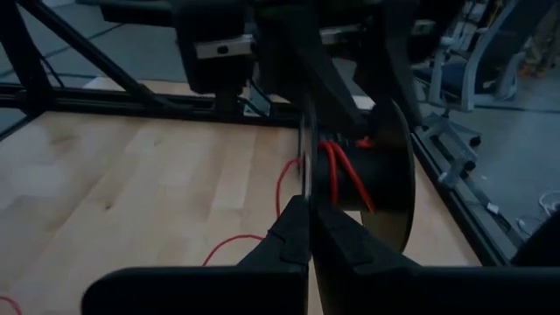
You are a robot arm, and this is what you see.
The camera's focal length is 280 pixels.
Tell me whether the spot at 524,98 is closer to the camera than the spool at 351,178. no
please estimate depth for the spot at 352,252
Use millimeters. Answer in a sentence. From the viewpoint of this photo, the spot at 352,252 is 63 mm away.
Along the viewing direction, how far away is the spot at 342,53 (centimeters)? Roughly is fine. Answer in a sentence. In this image, the depth of the spot at 342,53 is roughly 20 cm.
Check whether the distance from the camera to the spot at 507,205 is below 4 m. yes
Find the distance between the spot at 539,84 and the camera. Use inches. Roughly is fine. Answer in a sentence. Along the camera's viewing axis, the spot at 539,84 is 132 in out.
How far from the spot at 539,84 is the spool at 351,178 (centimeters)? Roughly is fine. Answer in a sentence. The spool at 351,178 and the spot at 539,84 sit about 451 cm from each other.
